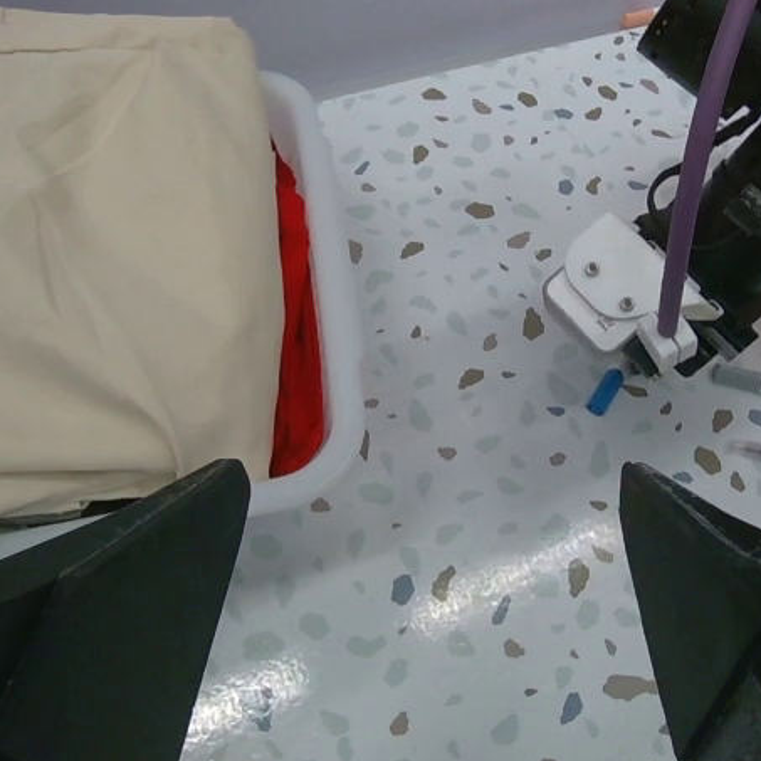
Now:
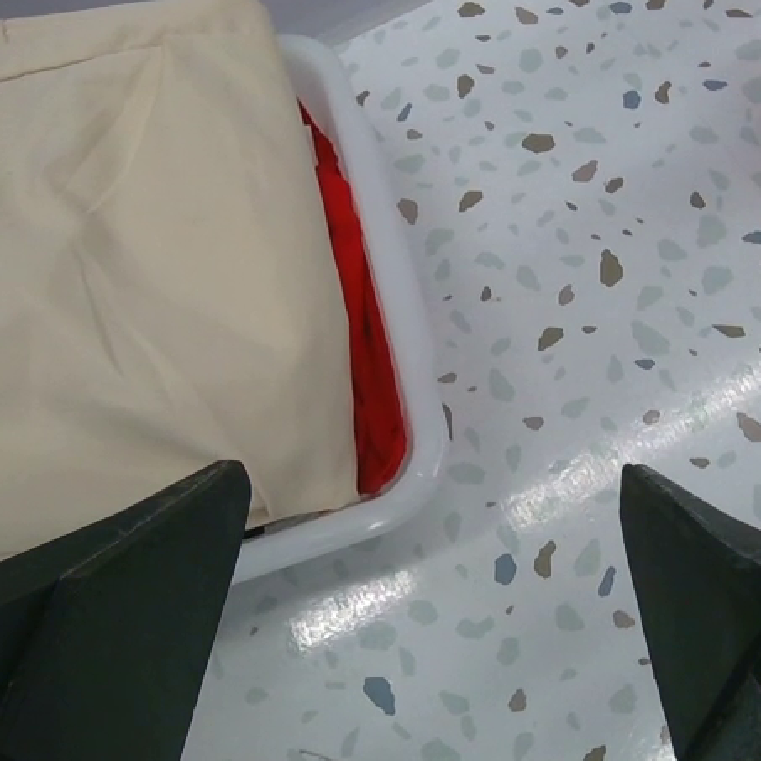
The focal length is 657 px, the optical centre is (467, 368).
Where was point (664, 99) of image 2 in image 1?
[593, 191]
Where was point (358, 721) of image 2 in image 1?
[229, 735]
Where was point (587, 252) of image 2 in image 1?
[513, 308]
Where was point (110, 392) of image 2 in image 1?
[41, 330]
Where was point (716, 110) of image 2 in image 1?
[637, 205]
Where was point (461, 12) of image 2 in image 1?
[424, 95]
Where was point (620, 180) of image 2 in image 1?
[549, 251]
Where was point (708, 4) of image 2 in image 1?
[636, 122]
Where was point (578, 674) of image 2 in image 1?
[464, 701]
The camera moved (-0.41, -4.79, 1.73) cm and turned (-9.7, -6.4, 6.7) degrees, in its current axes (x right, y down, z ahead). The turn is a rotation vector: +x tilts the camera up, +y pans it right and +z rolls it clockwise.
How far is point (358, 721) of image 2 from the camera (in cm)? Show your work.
Match in image 1: (229, 735)
Lens distortion: small
Without the rotation = (229, 735) rotated by (9.7, 6.4, -6.7) degrees = (357, 611)
Parallax in y = 611 − 721 = -110 px
Pixels from centre = 611 − 368 = 243 px
Depth = (focal length × move down − pixels from centre × move ahead) / parallax = (657 × (-4.79) − 243 × 1.73) / (-110) = (-3147.03 − 420.39) / (-110) = -3567.42 / (-110) = 32.4 cm
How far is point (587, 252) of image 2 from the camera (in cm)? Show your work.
Match in image 1: (513, 308)
Lens distortion: small
Without the rotation = (513, 308) rotated by (9.7, 6.4, -6.7) degrees = (576, 182)
Parallax in y = 182 − 252 = -70 px
Pixels from centre = 182 − 368 = -186 px
Depth = (focal length × move down − pixels from centre × move ahead) / parallax = (657 × (-4.79) − (-186) × 1.73) / (-70) = (-3147.03 − (-321.78)) / (-70) = -2825.25 / (-70) = 40.4 cm
